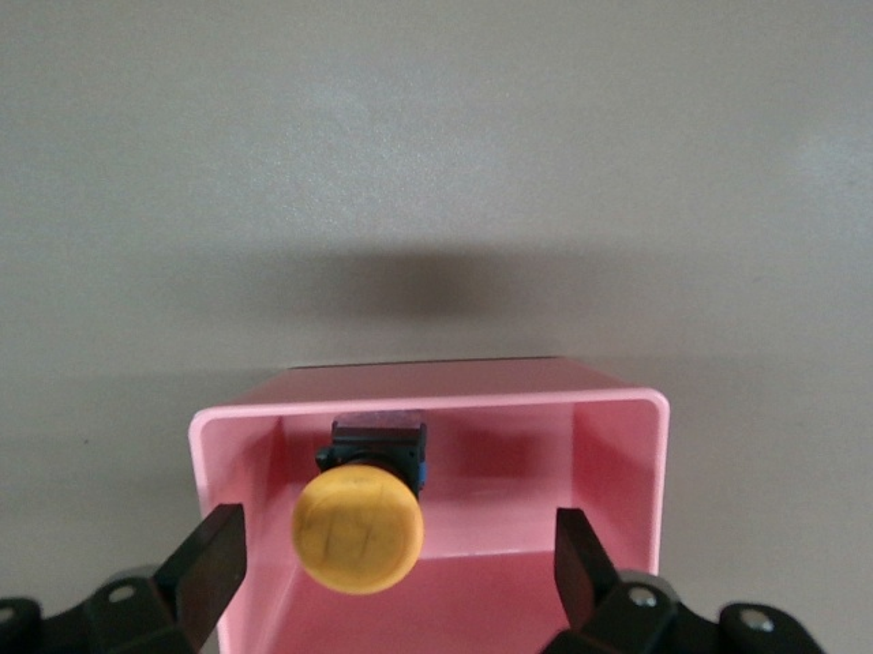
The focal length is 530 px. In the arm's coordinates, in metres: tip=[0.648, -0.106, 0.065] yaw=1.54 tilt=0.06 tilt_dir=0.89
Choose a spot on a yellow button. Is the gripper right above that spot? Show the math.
Yellow button: at (358, 527)
Spot straight below the gripper: (405, 521)
Offset right in the image ≈ -0.013 m
Offset up in the image ≈ 0.007 m
Image right, in the arm's axes = (cos(yaw), sin(yaw)) = (cos(1.54), sin(1.54)) = (0.031, 1.000)
Image up, in the arm's axes = (-sin(yaw), cos(yaw)) = (-1.000, 0.031)
Move = offset right × image right + offset up × image up = -0.013 × (0.031, 1.000) + 0.007 × (-1.000, 0.031) = (-0.007, -0.013) m
New position = tip + move = (0.648, -0.106) + (-0.007, -0.013) = (0.641, -0.119) m
Distance to move = √((-0.007)² + (-0.013)²) = 0.015 m
Lined up (within 0.02 m)? 0.015 < 0.02, so yes
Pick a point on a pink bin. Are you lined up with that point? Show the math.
Pink bin: at (626, 450)
Spot straight below the gripper: (405, 521)
Offset right in the image ≈ 0.078 m
Offset up in the image ≈ 0.014 m
Image right, in the arm's axes = (cos(yaw), sin(yaw)) = (cos(1.54), sin(1.54)) = (0.031, 1.000)
Image up, in the arm's axes = (-sin(yaw), cos(yaw)) = (-1.000, 0.031)
Move = offset right × image right + offset up × image up = 0.078 × (0.031, 1.000) + 0.014 × (-1.000, 0.031) = (-0.012, 0.078) m
New position = tip + move = (0.648, -0.106) + (-0.012, 0.078) = (0.636, -0.028) m
Distance to move = √((-0.012)² + 0.078²) = 0.079 m
Lined up (within 0.02 m)? 0.079 ≥ 0.02, so no
